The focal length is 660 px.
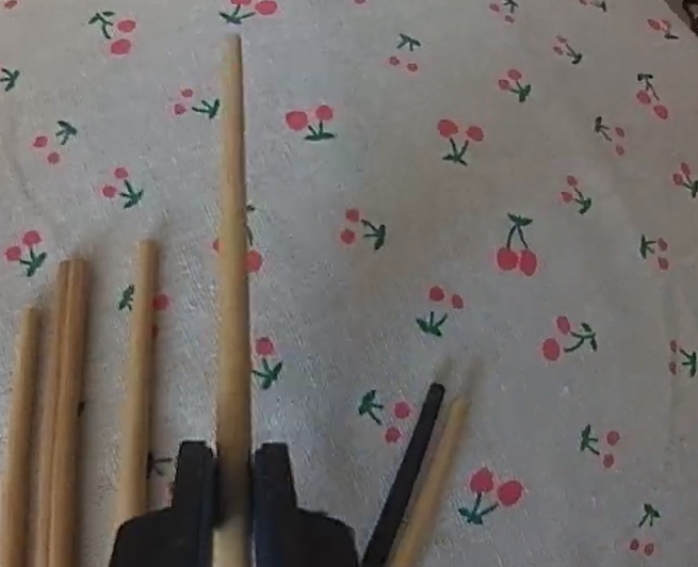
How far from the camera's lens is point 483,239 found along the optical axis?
176 mm

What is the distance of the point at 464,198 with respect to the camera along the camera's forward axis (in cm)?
17.9

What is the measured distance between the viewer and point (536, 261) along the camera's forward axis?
177 mm

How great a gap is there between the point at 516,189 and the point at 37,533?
154 millimetres

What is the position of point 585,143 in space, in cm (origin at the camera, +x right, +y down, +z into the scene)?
(7.5, -4.3, 19.3)

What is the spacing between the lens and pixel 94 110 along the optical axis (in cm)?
16.7

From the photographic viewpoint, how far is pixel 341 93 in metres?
0.183

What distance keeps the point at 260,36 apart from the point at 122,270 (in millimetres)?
82

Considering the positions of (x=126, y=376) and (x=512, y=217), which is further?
(x=512, y=217)

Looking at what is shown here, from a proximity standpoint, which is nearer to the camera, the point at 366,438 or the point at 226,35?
the point at 366,438

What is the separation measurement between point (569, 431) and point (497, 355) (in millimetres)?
29

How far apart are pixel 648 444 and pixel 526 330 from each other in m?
0.049

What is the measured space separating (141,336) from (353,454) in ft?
0.189

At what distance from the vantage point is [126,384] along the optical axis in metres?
0.145

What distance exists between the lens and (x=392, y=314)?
0.540 feet

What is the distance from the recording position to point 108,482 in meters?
0.138

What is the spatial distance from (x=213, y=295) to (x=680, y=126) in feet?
0.551

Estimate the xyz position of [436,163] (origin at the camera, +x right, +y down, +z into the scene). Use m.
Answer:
(0.025, -0.033, 0.181)

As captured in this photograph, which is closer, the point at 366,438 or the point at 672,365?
the point at 366,438

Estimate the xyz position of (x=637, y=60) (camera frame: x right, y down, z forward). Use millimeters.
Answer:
(107, -79, 211)

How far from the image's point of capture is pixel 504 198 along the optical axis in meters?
0.181
